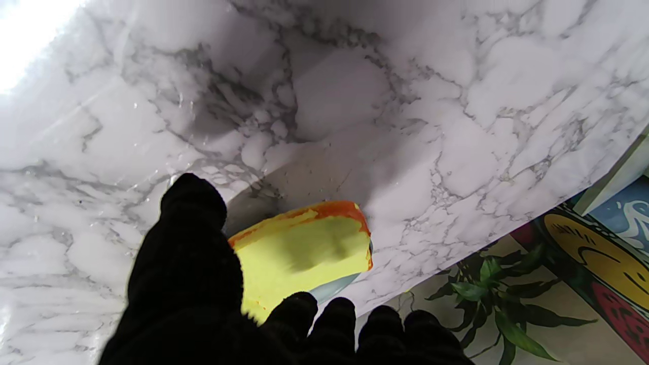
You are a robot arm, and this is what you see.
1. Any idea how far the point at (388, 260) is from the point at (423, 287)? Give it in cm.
50.0 cm.
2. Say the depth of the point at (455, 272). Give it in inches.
29.6 in.
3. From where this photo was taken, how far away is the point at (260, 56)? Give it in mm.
110 mm.
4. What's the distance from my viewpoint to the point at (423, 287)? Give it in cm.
77.3 cm.
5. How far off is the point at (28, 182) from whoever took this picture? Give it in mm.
111 mm.
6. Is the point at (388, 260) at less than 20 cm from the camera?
No.
